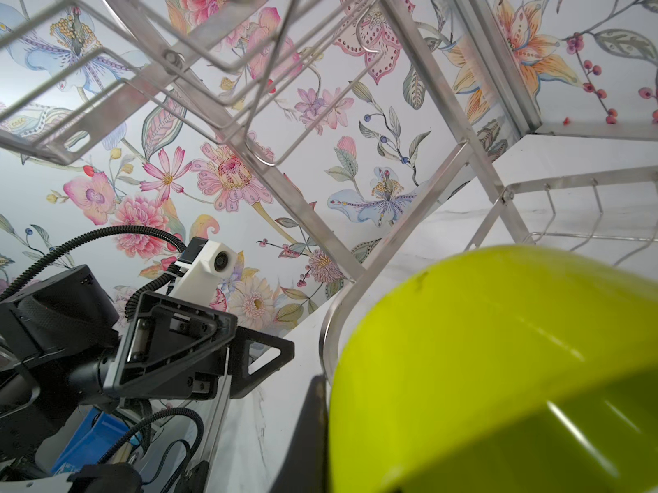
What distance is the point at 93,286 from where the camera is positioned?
26.3 centimetres

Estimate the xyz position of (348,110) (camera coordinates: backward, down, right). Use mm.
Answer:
(-489, -231, 36)

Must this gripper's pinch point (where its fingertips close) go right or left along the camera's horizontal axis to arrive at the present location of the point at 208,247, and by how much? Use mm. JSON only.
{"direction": "left", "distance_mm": 127}

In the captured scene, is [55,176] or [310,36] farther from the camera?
[55,176]

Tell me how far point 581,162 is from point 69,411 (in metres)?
0.61

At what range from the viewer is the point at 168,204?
0.53 metres

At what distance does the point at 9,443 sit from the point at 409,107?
62.5 centimetres

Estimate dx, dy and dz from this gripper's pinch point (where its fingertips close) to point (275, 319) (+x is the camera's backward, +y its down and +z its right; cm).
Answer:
(-54.7, 10.9, -12.3)

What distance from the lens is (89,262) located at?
56.0 cm

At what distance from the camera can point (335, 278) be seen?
2.021 feet

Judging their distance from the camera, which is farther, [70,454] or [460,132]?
[70,454]

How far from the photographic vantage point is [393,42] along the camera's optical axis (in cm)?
45.3

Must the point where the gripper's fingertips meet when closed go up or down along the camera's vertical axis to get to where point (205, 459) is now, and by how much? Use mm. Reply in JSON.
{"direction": "down", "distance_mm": 273}

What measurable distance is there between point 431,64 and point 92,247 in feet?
2.15

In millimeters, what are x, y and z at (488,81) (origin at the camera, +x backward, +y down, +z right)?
(-479, -277, 286)

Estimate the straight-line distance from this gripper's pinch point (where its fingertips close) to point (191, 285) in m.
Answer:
0.23

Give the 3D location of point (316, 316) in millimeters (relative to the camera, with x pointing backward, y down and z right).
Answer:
(-535, 124, -24)

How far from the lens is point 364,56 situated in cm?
45.8

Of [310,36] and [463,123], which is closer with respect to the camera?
[463,123]

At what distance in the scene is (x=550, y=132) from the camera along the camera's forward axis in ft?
1.48

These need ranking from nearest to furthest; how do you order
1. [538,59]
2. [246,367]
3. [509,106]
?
[246,367], [538,59], [509,106]

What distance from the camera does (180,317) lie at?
0.711ft

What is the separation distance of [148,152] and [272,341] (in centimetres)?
41.6

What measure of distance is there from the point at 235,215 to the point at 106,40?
12.59 inches

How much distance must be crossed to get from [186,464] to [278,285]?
310 millimetres

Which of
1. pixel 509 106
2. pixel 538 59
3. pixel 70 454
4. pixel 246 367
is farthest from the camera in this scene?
pixel 70 454

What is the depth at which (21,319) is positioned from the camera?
233 millimetres
